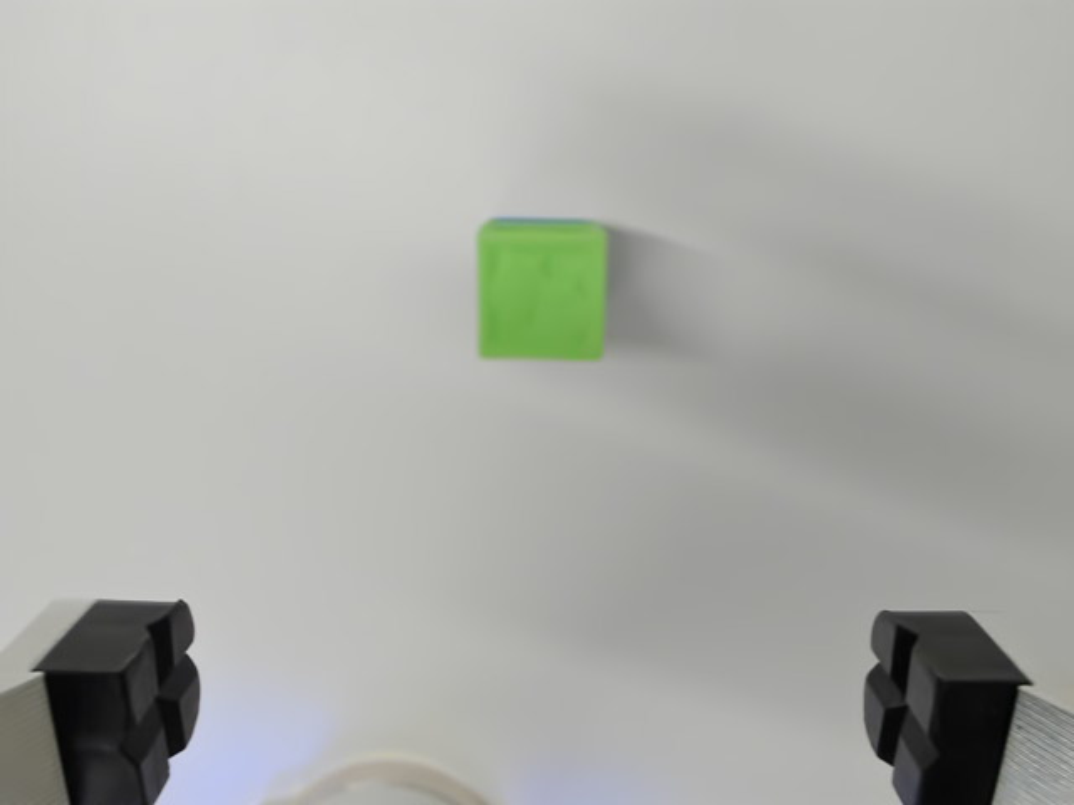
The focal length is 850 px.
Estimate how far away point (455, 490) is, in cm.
49.2
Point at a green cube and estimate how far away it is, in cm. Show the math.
Pixel: (542, 269)
Endpoints: (480, 289), (604, 289)
Apparent size = 604 - 480 = 124 px
Real size ≈ 5.2 cm
Distance = focal length * real size / apparent size = 850 * 5.2 / 124 = 35.6 cm
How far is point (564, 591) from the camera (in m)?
0.51
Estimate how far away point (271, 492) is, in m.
0.49
